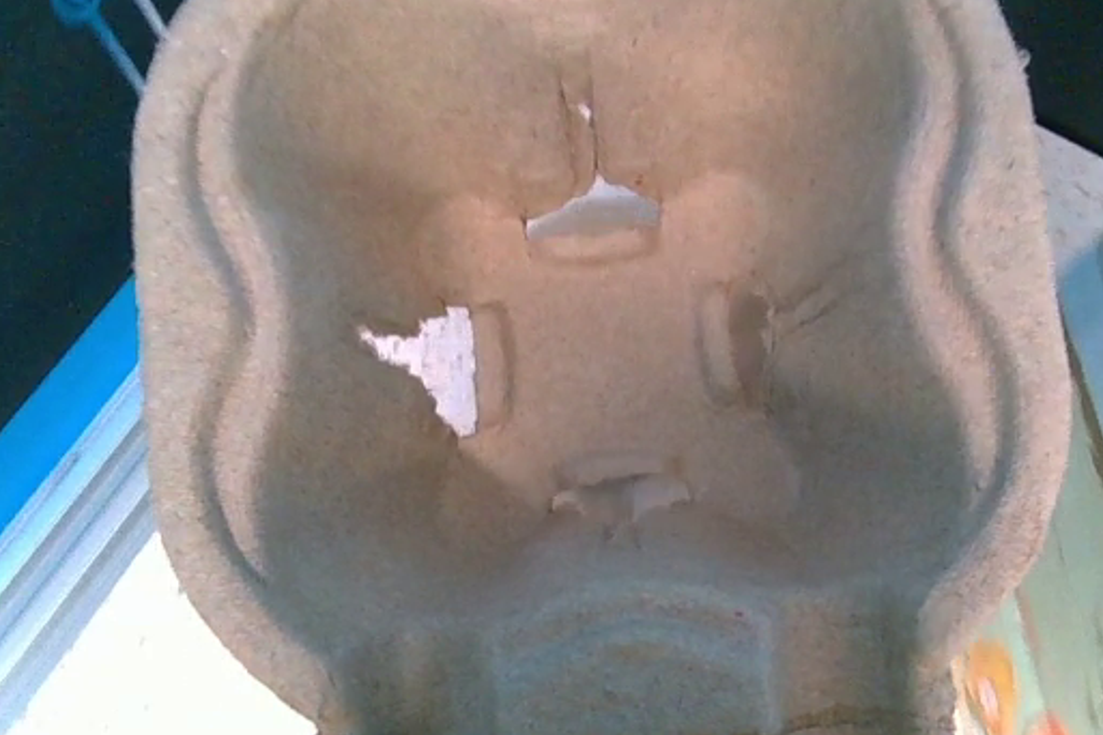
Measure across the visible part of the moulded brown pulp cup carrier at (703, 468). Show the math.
Actual span: about 10.6 cm
Edge pixels: (151, 468), (1063, 468)
Apparent span = 1063 - 151 = 912 px
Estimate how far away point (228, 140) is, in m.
0.100
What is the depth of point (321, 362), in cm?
10.9
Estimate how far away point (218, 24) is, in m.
0.097
